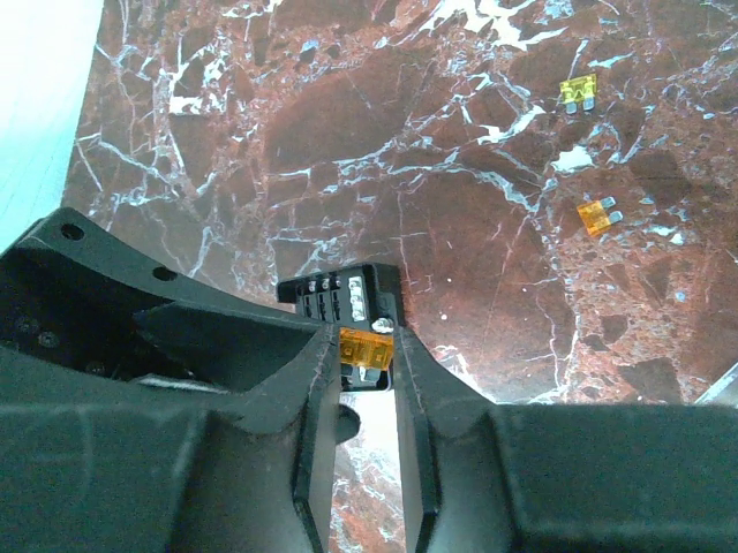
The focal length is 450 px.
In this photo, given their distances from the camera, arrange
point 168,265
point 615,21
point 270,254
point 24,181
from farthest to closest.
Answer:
point 24,181
point 168,265
point 270,254
point 615,21

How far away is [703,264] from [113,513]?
0.892 ft

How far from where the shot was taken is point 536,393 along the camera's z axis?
0.27m

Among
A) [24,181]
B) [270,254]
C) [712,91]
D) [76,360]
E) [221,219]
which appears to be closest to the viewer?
[76,360]

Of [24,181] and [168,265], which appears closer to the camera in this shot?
[168,265]

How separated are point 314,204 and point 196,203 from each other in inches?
5.75

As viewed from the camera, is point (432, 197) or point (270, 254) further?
point (270, 254)

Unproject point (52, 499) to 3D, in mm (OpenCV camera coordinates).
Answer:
(-21, 14, 29)

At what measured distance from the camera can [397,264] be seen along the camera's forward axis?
0.32 metres

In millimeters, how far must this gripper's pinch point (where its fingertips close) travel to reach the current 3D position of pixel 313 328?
23

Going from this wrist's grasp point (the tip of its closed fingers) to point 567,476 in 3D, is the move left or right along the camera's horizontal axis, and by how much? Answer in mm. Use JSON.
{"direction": "right", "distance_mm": 19}

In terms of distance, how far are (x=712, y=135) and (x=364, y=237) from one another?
211 millimetres

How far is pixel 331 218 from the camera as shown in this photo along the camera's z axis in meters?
0.35

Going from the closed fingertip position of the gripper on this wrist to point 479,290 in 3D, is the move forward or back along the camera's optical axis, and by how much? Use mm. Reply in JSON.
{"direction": "forward", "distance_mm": 138}

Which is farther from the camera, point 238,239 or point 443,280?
point 238,239

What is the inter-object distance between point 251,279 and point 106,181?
10.53 inches

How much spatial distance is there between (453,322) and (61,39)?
1.904 feet

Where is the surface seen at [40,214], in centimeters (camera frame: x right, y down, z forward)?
(-44.5, -8.8, 60.1)

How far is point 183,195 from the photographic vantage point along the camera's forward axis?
445 millimetres

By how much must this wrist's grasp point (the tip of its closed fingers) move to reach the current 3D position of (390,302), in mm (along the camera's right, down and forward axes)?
(18, -3, 156)

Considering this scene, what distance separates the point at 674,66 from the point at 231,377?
27.0cm

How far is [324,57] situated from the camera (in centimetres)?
35.8

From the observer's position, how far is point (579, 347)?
0.26 metres

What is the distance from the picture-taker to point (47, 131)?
0.57 meters

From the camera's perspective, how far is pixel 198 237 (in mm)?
432

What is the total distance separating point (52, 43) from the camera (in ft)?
1.75

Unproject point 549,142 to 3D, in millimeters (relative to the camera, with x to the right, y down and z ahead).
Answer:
(106, -82, 268)
